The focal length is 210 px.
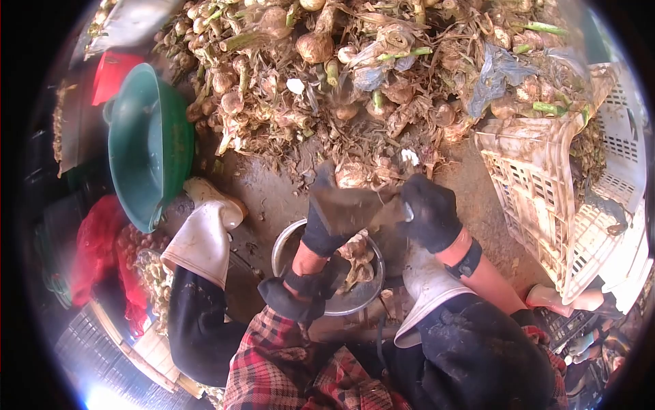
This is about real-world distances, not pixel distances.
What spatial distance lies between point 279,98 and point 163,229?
835mm

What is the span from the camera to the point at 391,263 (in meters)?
0.554

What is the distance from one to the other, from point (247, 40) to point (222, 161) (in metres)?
0.380

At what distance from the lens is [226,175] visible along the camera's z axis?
1.749 ft

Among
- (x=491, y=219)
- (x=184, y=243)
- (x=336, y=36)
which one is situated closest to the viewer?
(x=336, y=36)

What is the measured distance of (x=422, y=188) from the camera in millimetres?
245

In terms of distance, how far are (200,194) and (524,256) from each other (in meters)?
1.012

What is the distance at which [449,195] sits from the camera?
246 mm

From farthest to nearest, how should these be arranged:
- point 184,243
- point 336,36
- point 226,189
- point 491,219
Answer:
point 226,189, point 491,219, point 184,243, point 336,36

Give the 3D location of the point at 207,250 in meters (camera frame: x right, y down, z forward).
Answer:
(-0.300, 0.086, 0.395)

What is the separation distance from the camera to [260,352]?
0.208m

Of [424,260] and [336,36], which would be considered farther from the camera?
[424,260]

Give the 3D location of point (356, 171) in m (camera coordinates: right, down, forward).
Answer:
(0.017, -0.048, 0.248)

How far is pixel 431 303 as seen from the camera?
0.252 metres

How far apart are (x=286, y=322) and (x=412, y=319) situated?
17.8 centimetres

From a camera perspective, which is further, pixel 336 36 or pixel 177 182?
pixel 177 182

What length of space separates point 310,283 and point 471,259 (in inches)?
8.77

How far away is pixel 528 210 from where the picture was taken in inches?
12.09

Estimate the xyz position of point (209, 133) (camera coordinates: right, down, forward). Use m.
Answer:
(-0.368, -0.216, 0.468)

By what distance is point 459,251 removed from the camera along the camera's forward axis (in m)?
0.257

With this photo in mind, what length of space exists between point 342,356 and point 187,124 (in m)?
0.680

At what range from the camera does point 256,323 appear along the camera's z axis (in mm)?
262

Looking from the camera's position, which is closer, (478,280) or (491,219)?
(478,280)
